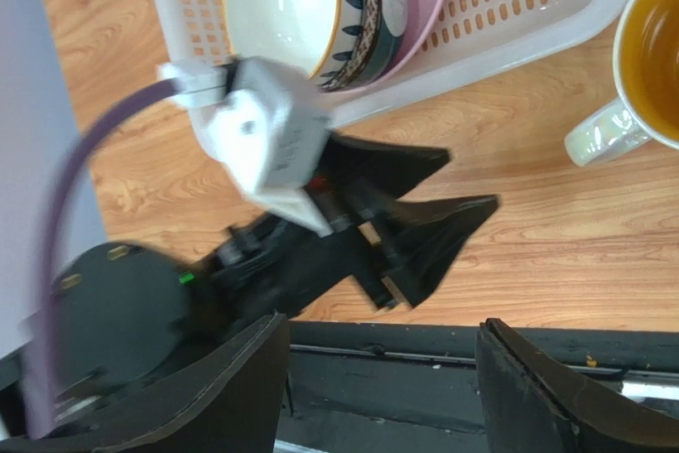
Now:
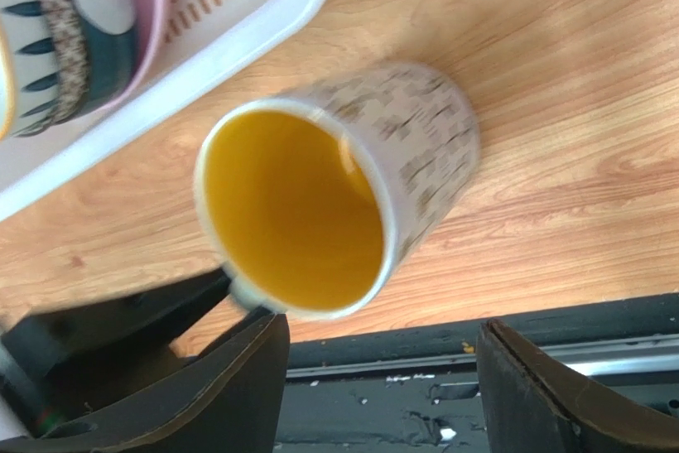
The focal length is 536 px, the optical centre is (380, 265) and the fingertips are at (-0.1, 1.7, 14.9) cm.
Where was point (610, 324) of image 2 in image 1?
out of view
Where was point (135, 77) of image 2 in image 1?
[387, 72]
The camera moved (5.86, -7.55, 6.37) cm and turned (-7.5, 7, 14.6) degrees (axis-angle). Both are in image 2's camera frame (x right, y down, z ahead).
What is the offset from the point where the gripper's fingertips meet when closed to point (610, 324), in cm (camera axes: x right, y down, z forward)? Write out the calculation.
Same point in image 1: out of view, so can't triangulate
Depth ≈ 32.1 cm
Right of the camera = (x − centre x) × depth / focal length = (610 − 380) × 32.1 / 536 = 13.8 cm
Down from the camera = (y − centre y) × depth / focal length = (324 − 265) × 32.1 / 536 = 3.5 cm
Offset = (right, down, depth) − fingertips = (13.8, 3.5, 32.1) − (-0.1, 1.7, 14.9) = (13.9, 1.8, 17.2) cm
Would the fingertips close on that exact spot? no
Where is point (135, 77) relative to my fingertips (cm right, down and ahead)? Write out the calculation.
Same point in image 1: (387, 72)
Lens distortion: small
Corrected for the turn = (387, 72) rotated by (7.5, -7, -14.6) degrees = (258, 0)
Disparity in x = 258 − 135 = 123 px
Pixels from centre = 258 − 380 = -122 px
Depth = (focal length × move right − pixels from centre × move ahead) / disparity = (536 × 5.86 − (-122) × 6.37) / 123 = (3140.96 − (-777.14)) / 123 = 3918.1 / 123 = 31.9 cm
Right of the camera ≈ -14.7 cm
Down from the camera ≈ -11.3 cm
Offset = (right, down, depth) − fingertips = (-14.7, -11.3, 31.9) − (-0.1, 1.7, 14.9) = (-14.6, -13.0, 17.0) cm
Would the fingertips close on that exact spot? no
